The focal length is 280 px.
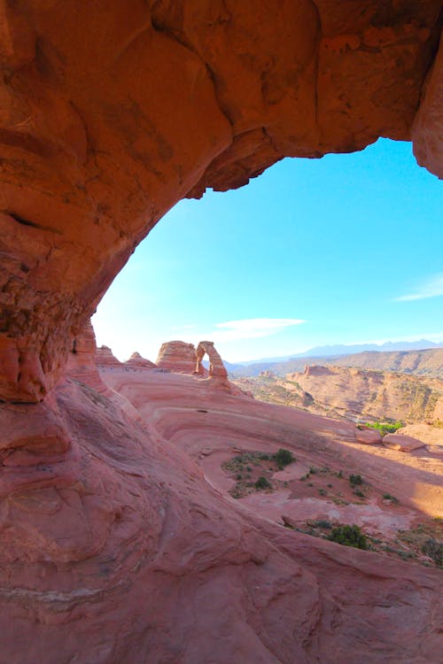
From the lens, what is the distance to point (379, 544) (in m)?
8.12

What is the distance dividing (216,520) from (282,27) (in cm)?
636

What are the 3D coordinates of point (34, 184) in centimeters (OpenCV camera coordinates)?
(-185, -146, 280)

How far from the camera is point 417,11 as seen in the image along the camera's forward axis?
3.04m

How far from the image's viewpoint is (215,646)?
104 inches

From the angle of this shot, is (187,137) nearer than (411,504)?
Yes

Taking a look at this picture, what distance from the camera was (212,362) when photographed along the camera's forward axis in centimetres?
2461

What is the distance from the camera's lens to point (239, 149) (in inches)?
187

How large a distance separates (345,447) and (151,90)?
18879 millimetres

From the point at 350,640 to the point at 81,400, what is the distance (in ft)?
18.6

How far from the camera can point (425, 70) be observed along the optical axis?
3373 mm

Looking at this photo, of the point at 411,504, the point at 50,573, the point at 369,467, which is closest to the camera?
the point at 50,573

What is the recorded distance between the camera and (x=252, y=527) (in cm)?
508

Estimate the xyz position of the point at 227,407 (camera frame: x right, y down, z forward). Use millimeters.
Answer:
(429, 5649, 21109)

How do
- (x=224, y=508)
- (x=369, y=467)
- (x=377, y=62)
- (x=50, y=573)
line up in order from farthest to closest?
(x=369, y=467), (x=224, y=508), (x=377, y=62), (x=50, y=573)

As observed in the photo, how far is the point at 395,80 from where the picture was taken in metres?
3.49

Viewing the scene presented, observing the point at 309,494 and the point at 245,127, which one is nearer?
the point at 245,127

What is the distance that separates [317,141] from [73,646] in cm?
651

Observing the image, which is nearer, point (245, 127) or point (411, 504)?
point (245, 127)

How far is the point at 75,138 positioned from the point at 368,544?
426 inches

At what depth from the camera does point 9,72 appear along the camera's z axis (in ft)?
7.43

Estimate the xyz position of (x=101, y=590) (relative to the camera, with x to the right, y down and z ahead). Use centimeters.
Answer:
(-115, 247, 271)

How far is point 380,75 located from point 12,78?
3.97 m
